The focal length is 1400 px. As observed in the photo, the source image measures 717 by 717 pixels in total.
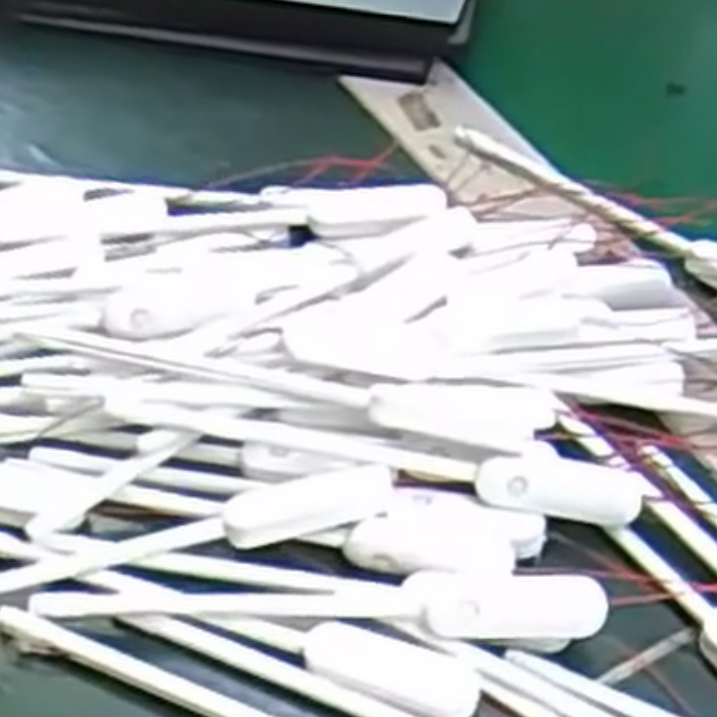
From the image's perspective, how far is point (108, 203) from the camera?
46.2 cm

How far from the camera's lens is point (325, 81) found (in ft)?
1.758

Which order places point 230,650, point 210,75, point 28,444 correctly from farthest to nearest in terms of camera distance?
point 210,75, point 28,444, point 230,650

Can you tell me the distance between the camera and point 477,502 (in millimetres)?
384

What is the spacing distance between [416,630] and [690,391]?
0.116 meters

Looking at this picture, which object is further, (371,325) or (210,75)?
(210,75)

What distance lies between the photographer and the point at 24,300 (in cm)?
43.2

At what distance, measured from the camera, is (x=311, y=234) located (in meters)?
0.451

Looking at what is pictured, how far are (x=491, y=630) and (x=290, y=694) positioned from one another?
0.052 m

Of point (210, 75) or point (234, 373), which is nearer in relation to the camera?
point (234, 373)

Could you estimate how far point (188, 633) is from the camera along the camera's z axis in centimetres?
36.5

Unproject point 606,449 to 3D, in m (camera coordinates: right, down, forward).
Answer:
(0.070, 0.026, 0.390)

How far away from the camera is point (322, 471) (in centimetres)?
38.5

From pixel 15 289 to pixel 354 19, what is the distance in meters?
0.174

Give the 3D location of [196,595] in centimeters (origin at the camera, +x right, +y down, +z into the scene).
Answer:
(-4.2, 6.1, 36.9)

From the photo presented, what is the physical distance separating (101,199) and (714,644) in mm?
239

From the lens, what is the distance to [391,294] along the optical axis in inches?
16.36

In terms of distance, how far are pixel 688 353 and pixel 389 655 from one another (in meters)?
0.133

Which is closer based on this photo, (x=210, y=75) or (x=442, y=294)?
(x=442, y=294)

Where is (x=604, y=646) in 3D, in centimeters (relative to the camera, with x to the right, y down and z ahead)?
(6.4, 7.5, 36.4)

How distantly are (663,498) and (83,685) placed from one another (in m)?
0.159

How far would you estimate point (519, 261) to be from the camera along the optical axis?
0.435 m

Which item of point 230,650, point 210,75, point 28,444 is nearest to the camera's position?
point 230,650
